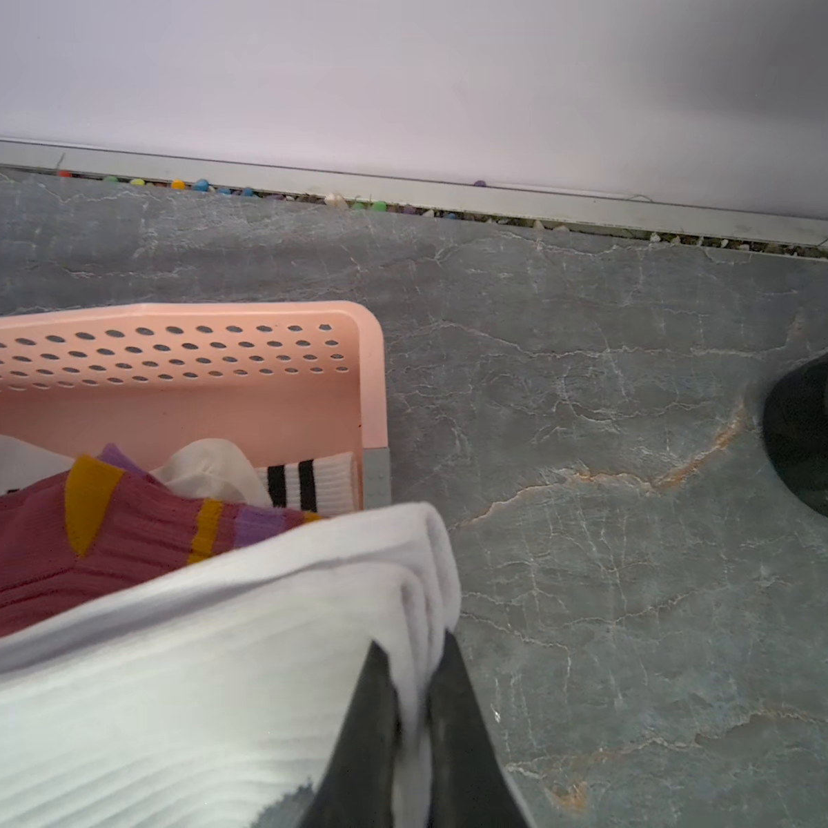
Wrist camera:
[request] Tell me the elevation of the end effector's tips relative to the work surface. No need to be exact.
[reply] I'd estimate 168 mm.
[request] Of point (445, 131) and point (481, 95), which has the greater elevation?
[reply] Point (481, 95) is higher.
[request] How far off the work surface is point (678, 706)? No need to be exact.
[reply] Its height is 0 mm.
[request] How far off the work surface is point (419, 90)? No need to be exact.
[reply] It's 65 mm up.
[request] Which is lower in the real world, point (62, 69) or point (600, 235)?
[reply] It's point (600, 235).
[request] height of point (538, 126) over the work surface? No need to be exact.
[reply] It's 49 mm up.
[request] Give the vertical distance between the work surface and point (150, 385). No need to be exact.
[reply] It's 17 mm up.
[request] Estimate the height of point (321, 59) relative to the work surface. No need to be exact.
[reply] It's 79 mm up.
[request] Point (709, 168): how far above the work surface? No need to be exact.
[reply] Its height is 32 mm.
